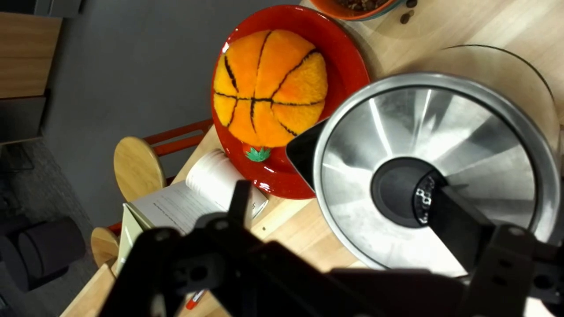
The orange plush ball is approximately 13.4 cm in width.
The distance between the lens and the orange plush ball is 34.8 cm.
